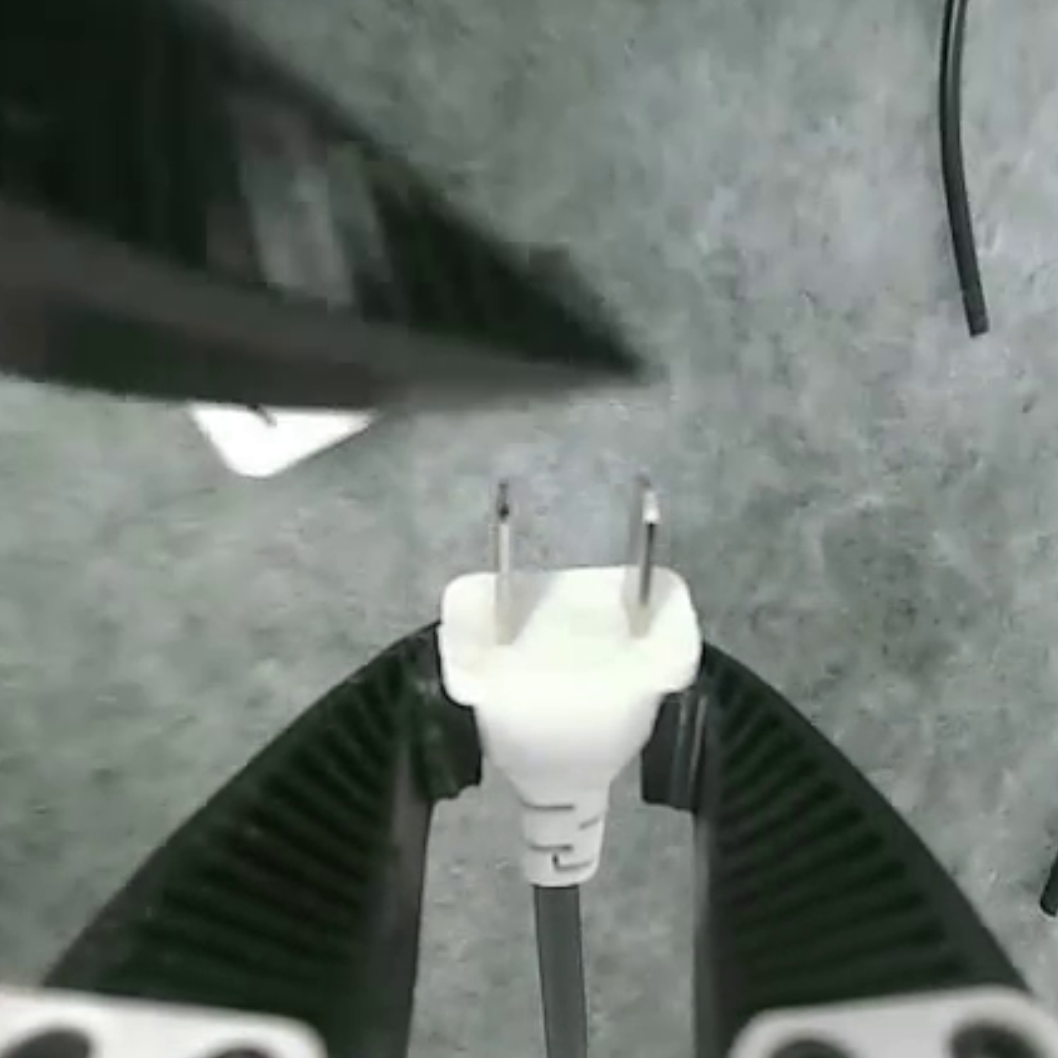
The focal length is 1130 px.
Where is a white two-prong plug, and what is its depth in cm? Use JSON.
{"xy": [568, 658], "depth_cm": 11.3}
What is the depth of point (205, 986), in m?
0.078
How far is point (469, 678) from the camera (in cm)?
11.2
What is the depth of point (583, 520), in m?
0.201
